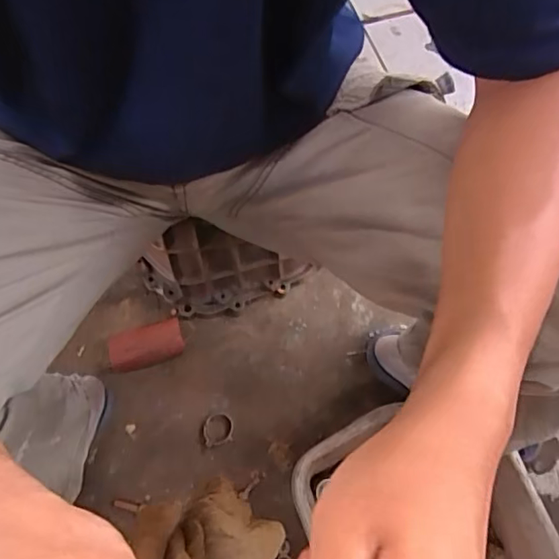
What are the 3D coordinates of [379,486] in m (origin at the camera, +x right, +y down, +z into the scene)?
(0.036, 0.075, 0.192)

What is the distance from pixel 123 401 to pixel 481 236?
60.3 centimetres

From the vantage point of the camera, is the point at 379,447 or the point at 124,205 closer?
the point at 379,447

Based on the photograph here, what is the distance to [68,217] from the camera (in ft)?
1.34

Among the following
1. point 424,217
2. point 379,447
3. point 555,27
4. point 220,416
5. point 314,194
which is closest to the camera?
point 379,447

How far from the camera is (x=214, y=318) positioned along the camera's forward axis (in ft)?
2.59

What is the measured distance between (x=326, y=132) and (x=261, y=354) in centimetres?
42.8

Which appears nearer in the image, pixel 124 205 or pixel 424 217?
pixel 424 217

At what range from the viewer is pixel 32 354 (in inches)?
15.66

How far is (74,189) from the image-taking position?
41.7cm

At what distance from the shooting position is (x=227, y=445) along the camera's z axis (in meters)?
0.72

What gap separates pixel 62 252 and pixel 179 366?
15.50 inches

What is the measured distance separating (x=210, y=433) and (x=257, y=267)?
0.23 m

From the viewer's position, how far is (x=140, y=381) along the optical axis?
753 mm

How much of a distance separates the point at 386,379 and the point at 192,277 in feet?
0.99

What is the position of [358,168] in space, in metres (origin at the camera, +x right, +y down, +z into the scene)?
(0.059, -0.083, 0.398)

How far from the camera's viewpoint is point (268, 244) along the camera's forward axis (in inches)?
19.24

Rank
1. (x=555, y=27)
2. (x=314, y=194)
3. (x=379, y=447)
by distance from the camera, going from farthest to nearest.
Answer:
(x=314, y=194) → (x=555, y=27) → (x=379, y=447)

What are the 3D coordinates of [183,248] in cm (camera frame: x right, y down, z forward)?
(-11.7, -3.7, 64.7)

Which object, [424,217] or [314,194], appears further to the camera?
[314,194]

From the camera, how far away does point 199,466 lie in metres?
0.71

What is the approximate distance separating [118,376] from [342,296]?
0.35 m

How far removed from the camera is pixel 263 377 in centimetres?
76.2
